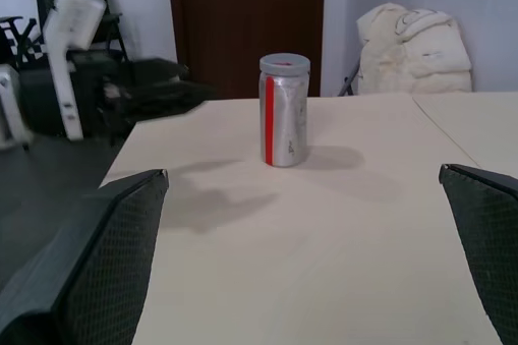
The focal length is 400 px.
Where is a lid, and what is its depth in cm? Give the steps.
Pixel: (276, 64)
Endpoints: (261, 64), (309, 64)
Apparent size = 309 - 261 = 48 px
True size: about 4.8 cm
Distance from the camera = focal length * true size / apparent size = 400 * 4.8 / 48 = 40.0 cm
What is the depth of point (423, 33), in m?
1.026
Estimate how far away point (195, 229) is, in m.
0.343
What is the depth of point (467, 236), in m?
0.091
